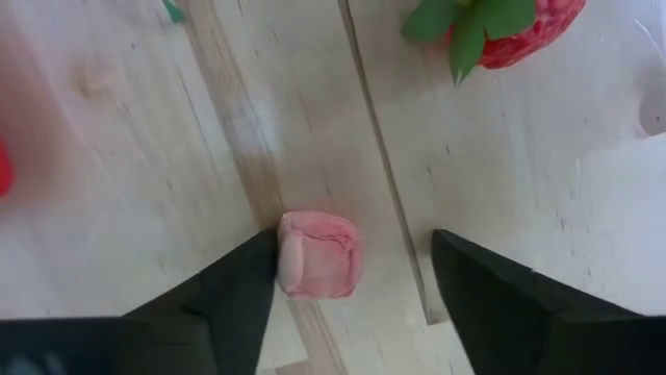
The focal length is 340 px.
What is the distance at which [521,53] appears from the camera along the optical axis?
0.251 ft

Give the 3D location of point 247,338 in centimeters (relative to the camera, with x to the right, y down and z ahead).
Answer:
(-2.0, 3.5, 7.8)

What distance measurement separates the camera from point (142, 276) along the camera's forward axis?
114 mm

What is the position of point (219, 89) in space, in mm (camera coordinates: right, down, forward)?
(-34, -29, 102)

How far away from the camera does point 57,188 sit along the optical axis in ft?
0.35

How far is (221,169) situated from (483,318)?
0.08m

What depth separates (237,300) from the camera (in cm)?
7.2

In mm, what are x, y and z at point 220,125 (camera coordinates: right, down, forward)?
(-34, -19, 104)

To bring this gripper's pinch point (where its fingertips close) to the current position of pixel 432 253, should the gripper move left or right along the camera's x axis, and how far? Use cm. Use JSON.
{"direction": "right", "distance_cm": 2.2}

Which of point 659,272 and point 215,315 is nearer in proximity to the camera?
point 215,315

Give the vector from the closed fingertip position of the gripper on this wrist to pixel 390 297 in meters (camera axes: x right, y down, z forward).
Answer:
(0.010, 0.020, 0.008)

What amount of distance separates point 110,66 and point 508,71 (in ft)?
0.39

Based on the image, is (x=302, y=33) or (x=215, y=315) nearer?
(x=215, y=315)

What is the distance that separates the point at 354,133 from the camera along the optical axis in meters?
0.10

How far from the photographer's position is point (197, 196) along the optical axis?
109 millimetres

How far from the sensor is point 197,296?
0.07 m

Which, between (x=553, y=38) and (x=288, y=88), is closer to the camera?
(x=553, y=38)

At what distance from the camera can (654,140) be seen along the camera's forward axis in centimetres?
10.6

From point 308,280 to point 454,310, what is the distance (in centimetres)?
4.1

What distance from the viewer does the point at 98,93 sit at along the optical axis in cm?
10.1

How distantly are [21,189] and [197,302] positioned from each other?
0.294 ft

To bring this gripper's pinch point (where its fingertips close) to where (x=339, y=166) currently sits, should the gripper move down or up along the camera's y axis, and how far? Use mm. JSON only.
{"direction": "up", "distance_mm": 25}

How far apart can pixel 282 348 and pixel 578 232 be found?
4.31 inches

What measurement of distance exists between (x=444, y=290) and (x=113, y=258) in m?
0.11

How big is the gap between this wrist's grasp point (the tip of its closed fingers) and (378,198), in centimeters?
1.5
